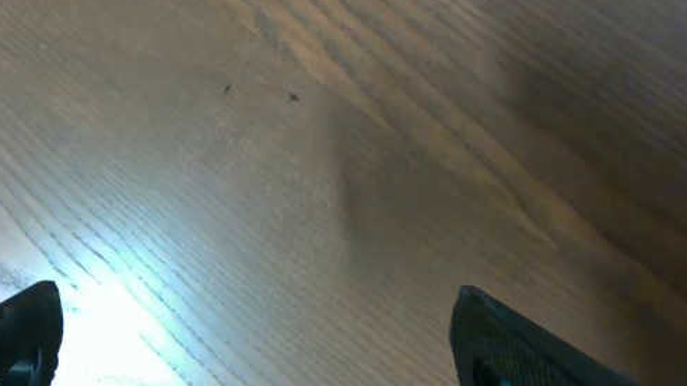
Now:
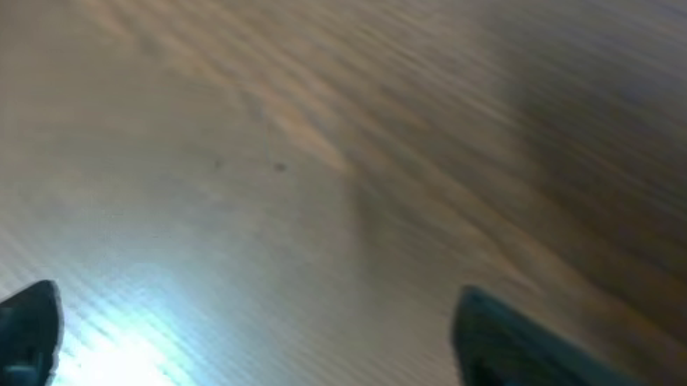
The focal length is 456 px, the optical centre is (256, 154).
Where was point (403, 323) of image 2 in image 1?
[408, 265]
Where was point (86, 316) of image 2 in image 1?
[81, 237]
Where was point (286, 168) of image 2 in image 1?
[299, 98]
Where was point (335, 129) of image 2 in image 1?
[354, 61]
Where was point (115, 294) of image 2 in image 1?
[113, 217]
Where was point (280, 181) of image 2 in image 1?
[293, 111]
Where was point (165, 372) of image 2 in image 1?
[161, 298]
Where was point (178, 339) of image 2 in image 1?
[176, 265]
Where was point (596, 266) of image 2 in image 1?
[612, 221]
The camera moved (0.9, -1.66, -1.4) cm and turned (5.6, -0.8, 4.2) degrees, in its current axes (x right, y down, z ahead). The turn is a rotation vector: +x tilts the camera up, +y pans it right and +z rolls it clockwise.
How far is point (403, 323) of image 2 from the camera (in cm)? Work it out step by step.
Match in image 1: (408, 265)
Lens distortion: small
Without the rotation = (408, 265) rotated by (-5.6, 0.8, -4.2) degrees = (429, 302)
Shift in x = 429 - 403 = 26 px
Pixels from centre = 429 - 256 = 173 px
Depth = (focal length * move right - pixels from centre * move ahead) / shift = (456 * 0.9 - 173 * (-1.4)) / 26 = (410.4 - (-242.2)) / 26 = 652.6 / 26 = 25.1 cm
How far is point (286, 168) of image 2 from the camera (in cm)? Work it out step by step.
Match in image 1: (299, 98)
Lens distortion: small
Without the rotation = (299, 98) rotated by (-5.6, 0.8, -4.2) degrees = (303, 140)
Shift in y = 140 - 168 = -28 px
Pixels from centre = 140 - 154 = -14 px
Depth = (focal length * move down - pixels from centre * move ahead) / shift = (456 * (-1.66) - (-14) * (-1.4)) / (-28) = (-756.96 - 19.6) / (-28) = -776.56 / (-28) = 27.7 cm
